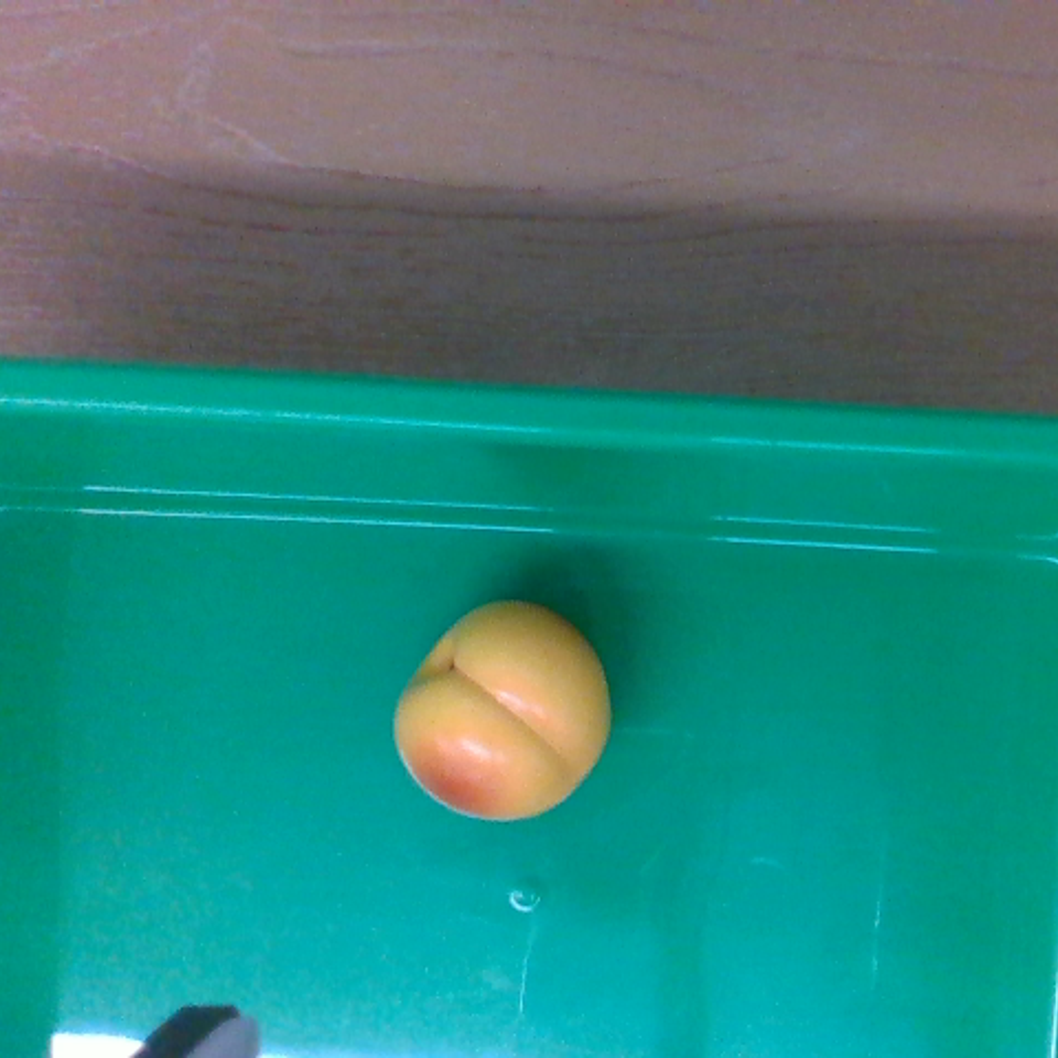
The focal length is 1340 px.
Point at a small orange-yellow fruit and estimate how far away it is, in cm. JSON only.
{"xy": [505, 706], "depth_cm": 37.3}
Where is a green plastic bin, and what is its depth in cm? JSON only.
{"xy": [999, 737], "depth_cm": 43.2}
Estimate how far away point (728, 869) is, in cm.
42.8
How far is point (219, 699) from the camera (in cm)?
41.8
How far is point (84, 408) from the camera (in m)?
0.291
